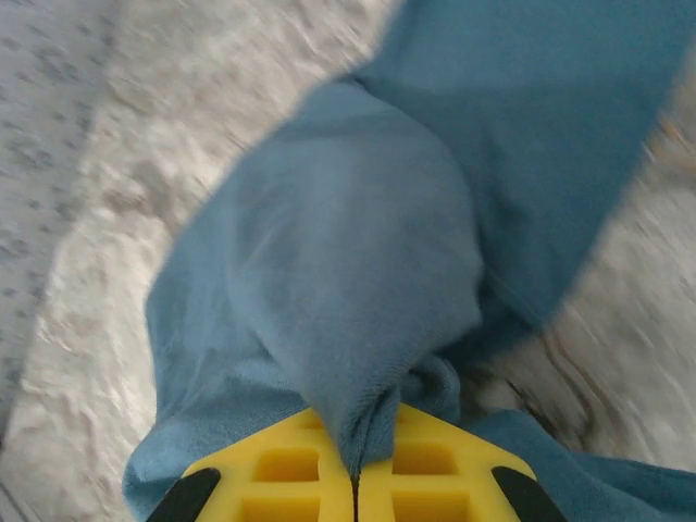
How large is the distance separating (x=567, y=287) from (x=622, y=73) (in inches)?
4.39

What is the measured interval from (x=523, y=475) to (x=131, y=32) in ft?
1.937

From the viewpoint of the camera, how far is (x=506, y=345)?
222 mm

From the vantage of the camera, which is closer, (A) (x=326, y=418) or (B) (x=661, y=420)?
(A) (x=326, y=418)

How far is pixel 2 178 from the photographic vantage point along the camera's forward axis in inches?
19.49

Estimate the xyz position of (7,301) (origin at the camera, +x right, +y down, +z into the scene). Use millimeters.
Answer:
(-426, 50, 523)

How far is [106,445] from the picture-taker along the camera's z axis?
396mm

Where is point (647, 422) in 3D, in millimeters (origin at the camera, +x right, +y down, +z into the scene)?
(133, 72, 187)

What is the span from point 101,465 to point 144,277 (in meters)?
0.180

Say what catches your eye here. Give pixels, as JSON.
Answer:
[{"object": "cloth", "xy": [359, 326]}]

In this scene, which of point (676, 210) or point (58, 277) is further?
point (58, 277)

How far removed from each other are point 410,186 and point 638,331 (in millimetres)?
124

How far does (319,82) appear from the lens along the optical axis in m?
0.320

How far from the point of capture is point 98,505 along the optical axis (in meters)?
0.388

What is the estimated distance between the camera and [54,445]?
1.454ft

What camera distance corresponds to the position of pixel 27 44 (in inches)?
19.31

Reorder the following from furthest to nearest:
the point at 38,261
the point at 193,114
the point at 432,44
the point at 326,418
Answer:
the point at 38,261 > the point at 193,114 > the point at 432,44 > the point at 326,418

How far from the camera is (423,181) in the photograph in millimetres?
200
